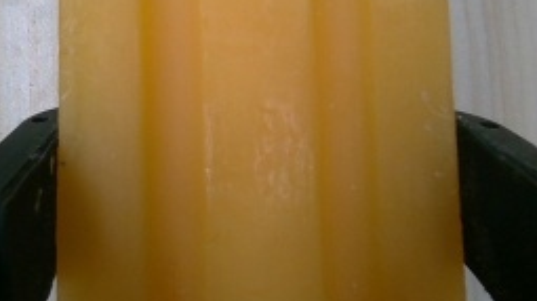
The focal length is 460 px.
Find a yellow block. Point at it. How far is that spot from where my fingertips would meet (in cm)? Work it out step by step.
Where the fingertips would meet: at (246, 123), depth ≈ 11.2 cm
Yellow block: at (253, 118), depth ≈ 7.3 cm
Ahead = object depth - fingertip depth = 7.3 - 11.2 = -3.9 cm
Right of the fingertips ≈ -0.2 cm
Down from the fingertips ≈ -0.3 cm
Total distance = sqrt(ahead^2 + right^2 + down^2) = sqrt((-3.9)^2 + (-0.2)^2 + (-0.3)^2) = 3.9 cm
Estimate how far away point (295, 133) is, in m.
0.07
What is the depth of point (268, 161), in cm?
7.3
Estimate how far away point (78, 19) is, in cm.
7.7
